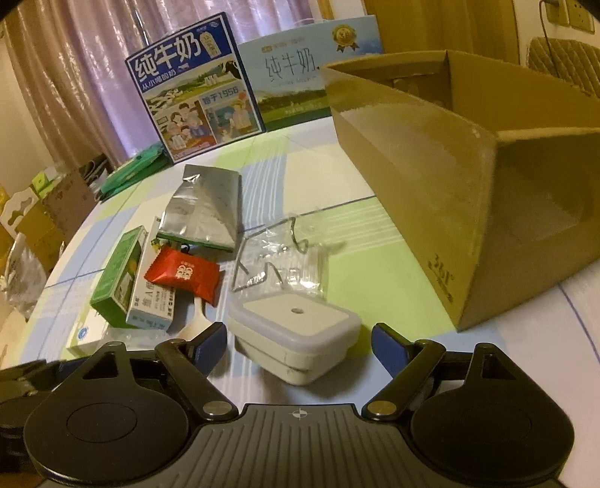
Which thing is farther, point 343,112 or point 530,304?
point 343,112

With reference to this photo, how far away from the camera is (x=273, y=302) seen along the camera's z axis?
146mm

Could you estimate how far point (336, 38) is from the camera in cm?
40.4

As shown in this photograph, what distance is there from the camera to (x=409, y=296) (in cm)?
19.4

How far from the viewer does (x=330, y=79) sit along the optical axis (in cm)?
28.0

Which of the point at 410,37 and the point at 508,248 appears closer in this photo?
the point at 508,248

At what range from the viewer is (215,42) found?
0.397 metres

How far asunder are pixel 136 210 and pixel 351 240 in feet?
1.337

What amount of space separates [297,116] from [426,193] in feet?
1.472

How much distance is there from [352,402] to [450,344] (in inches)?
2.89

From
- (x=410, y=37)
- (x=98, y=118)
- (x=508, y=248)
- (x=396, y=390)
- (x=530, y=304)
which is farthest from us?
(x=98, y=118)

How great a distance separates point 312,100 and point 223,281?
0.420 m

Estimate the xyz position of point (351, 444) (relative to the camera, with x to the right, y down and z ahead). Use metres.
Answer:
(0.011, 0.037, 0.047)

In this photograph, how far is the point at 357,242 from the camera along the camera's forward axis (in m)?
0.250

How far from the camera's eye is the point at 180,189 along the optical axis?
0.290 meters

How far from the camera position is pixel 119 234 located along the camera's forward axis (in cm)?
40.8

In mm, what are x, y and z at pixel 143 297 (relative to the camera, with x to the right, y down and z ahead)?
(-131, 32, 210)

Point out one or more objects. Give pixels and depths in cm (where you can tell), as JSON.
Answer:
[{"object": "white lidded box", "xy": [296, 327], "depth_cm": 12.2}, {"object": "wire", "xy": [285, 255]}, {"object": "open cardboard box", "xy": [431, 195], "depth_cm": 14.6}]
